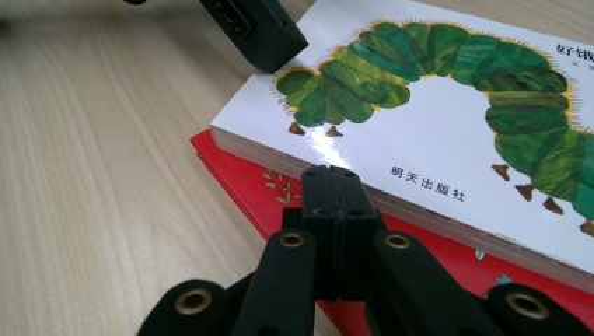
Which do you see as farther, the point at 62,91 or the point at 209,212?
the point at 62,91

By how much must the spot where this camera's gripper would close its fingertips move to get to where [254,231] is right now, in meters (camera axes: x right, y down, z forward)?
(-0.025, 0.019, 0.008)

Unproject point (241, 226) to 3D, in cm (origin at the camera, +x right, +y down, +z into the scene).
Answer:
(-2.2, 2.3, 12.1)

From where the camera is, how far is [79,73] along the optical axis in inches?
6.91

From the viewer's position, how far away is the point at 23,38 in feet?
0.641

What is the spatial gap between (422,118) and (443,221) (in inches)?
1.68

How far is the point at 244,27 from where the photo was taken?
0.385 ft

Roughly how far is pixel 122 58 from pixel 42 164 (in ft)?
0.261

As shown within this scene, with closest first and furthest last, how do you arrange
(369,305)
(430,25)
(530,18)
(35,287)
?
(369,305), (35,287), (430,25), (530,18)

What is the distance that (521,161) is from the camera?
0.110 m

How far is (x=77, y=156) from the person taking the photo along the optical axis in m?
0.141

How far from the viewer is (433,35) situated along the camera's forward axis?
0.499 feet

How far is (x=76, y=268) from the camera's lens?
11.2cm

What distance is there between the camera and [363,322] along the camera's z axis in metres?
0.092

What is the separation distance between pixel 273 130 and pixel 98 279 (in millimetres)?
84

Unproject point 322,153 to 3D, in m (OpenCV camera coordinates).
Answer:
(0.010, -0.005, 0.111)

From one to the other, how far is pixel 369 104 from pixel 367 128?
0.042 feet

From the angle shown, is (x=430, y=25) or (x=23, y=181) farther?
(x=430, y=25)

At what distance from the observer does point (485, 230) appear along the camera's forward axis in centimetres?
9.5

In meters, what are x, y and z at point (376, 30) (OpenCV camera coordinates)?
(0.040, -0.070, 0.154)

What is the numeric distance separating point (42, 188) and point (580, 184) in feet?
0.690

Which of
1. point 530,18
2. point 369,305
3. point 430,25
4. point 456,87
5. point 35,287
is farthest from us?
point 530,18

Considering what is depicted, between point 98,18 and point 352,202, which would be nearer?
point 352,202

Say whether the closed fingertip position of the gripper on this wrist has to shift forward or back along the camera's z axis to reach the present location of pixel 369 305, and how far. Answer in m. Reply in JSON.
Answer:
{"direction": "back", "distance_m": 0.044}

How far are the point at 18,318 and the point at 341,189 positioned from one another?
0.384ft

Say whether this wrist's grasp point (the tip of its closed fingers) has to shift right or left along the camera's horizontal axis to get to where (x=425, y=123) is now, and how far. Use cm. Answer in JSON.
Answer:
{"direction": "right", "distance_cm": 4.2}

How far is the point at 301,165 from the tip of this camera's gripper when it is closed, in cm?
1.0
